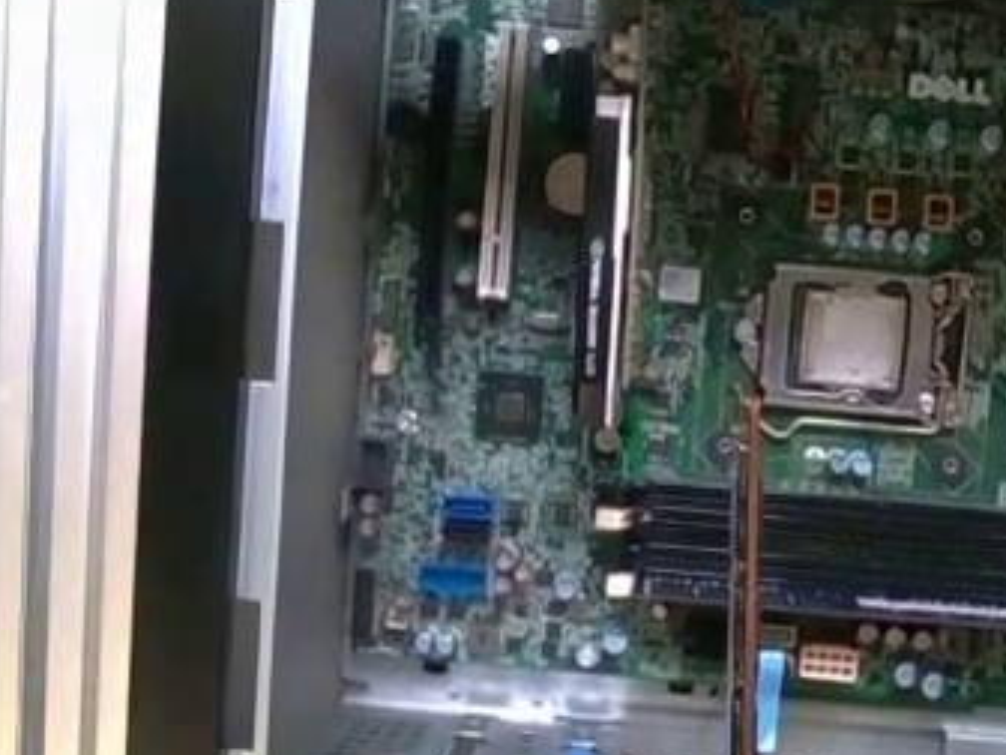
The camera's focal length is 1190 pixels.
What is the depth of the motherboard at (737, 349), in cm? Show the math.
Real span ≈ 22.4 cm
Edges: (706, 686), (770, 6)
Span in pixels = √((770 − 706)² + (686 − 6)²) = 683 px
Depth = focal length × real span / span in pixels = 1190 × 22.4 / 683 = 39.0 cm
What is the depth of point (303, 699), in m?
0.36
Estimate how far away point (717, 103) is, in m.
0.38
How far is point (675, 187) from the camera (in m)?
0.38
